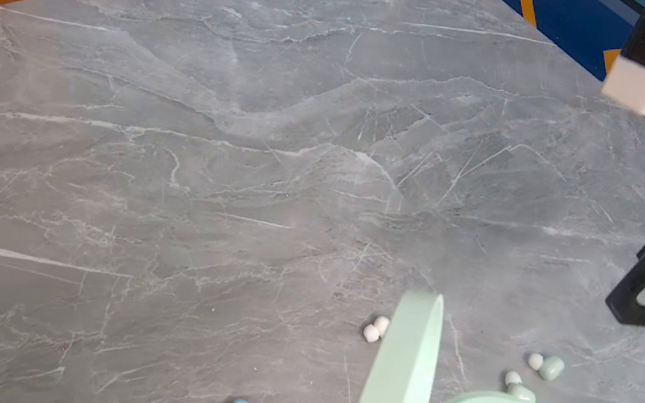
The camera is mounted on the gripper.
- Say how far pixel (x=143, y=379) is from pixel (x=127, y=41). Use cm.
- Around 32 centimeters.
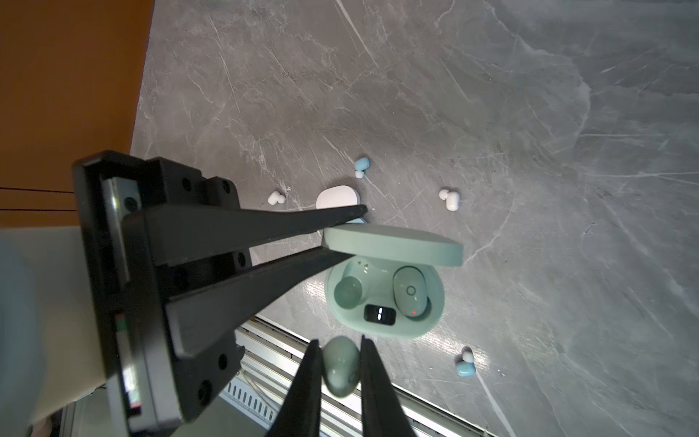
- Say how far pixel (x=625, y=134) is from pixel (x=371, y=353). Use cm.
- Around 34 centimeters.
